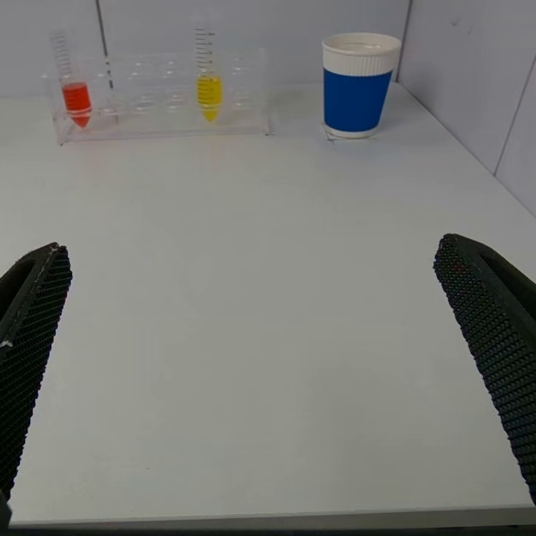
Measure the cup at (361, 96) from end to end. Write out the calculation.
True size ~ 10.9 cm
Opposite edges: (361, 33), (361, 137)
Size in pixels = 137 - 33 = 104 px
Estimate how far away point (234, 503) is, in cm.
21.4
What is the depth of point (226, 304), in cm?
31.9
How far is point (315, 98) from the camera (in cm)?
62.4
